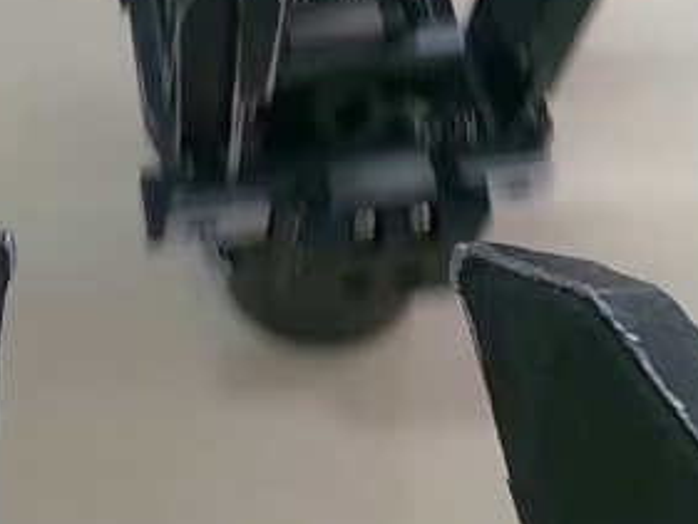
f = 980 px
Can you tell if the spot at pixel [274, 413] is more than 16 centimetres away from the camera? yes
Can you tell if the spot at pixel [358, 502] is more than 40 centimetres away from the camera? no
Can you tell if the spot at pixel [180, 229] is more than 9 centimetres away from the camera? yes
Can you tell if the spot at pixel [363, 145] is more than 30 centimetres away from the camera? no
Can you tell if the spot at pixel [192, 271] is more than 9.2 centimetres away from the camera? yes
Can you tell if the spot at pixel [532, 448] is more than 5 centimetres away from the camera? yes
